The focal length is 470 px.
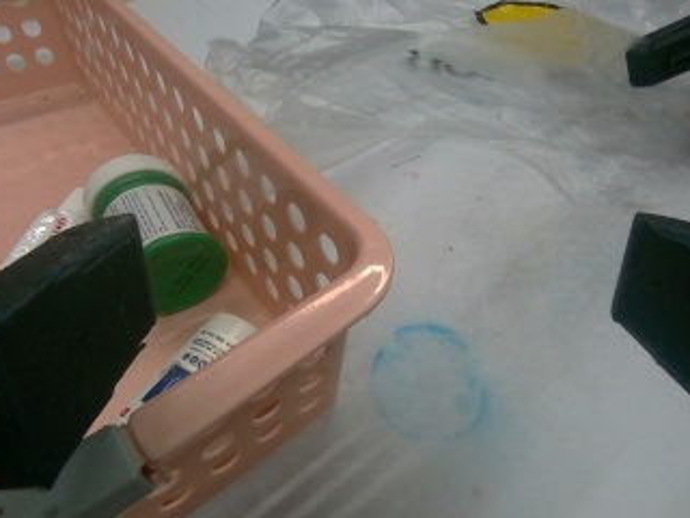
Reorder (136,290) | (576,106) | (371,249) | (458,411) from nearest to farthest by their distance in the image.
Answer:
(136,290), (371,249), (458,411), (576,106)

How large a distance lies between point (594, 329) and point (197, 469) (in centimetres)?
16.2

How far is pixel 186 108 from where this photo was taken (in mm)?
167

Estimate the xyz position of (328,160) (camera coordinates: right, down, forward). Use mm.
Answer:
(-9, -54, 257)

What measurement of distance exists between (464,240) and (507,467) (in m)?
0.104

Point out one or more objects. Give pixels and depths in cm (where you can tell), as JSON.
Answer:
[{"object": "green-capped jar", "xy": [162, 232], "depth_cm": 16.7}, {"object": "faint blue ring", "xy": [430, 380]}]

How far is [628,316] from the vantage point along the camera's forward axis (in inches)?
3.18

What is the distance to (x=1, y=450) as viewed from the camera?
0.185 feet

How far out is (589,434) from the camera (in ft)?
0.536

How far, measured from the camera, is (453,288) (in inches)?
7.99

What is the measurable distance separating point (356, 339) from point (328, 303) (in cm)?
9.0

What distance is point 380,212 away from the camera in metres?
0.232

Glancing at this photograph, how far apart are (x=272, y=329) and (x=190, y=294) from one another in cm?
10.3

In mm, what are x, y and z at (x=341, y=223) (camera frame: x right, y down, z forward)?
(-1, -9, 116)

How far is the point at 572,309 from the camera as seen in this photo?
0.199 metres

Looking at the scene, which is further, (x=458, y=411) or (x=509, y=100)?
(x=509, y=100)

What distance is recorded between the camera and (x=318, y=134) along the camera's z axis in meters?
0.271

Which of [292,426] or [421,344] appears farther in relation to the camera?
[421,344]
